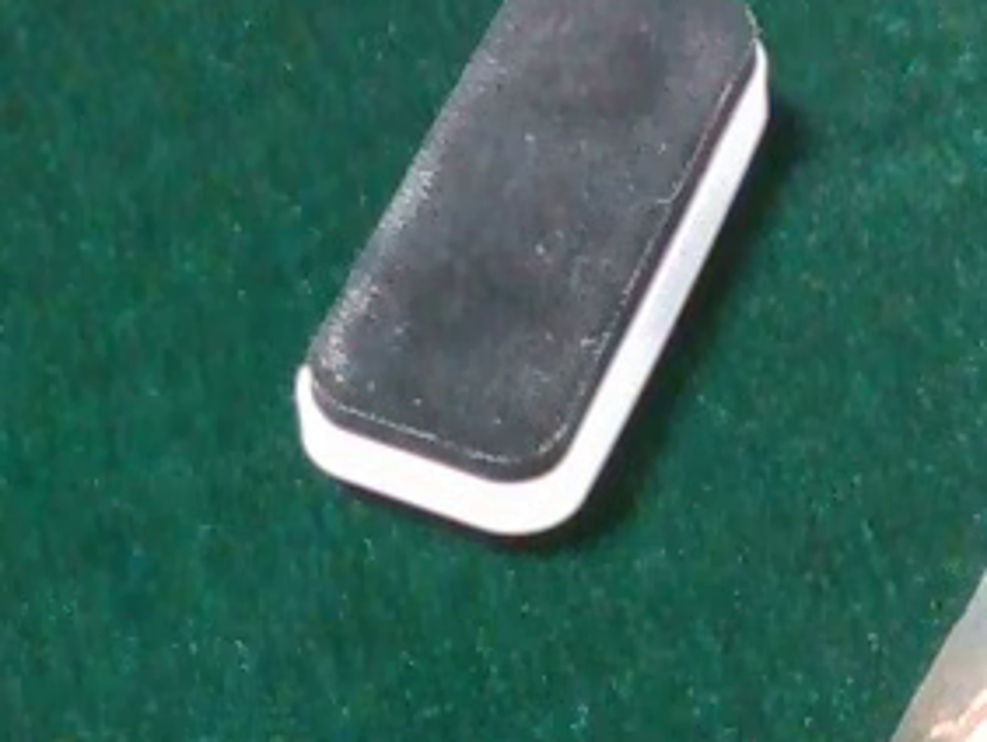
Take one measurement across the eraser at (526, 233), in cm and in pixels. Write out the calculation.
Physical size ≈ 6.1 cm
Edges: (408, 174), (680, 310)
Apparent size = √((680 - 408)² + (310 - 174)²) = 304 px
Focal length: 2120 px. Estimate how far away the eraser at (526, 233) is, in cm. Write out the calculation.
Distance from the camera = focal length × physical size / apparent size = 2120 × 6.1 / 304 = 42.5 cm
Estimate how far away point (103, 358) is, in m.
0.448
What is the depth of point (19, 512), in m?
0.429
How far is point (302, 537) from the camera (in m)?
0.420
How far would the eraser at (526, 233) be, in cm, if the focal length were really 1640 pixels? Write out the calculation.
Distance from the camera = focal length × physical size / apparent size = 1640 × 6.1 / 304 = 32.9 cm
